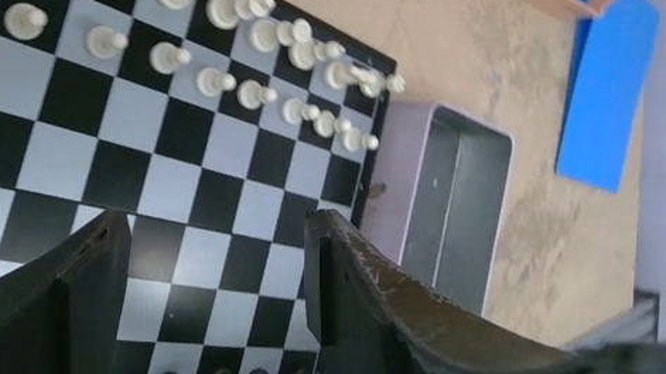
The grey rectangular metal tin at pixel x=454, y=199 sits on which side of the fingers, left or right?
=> right
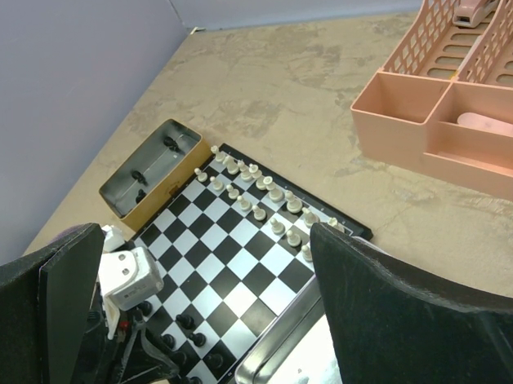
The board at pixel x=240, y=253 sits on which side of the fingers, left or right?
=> right
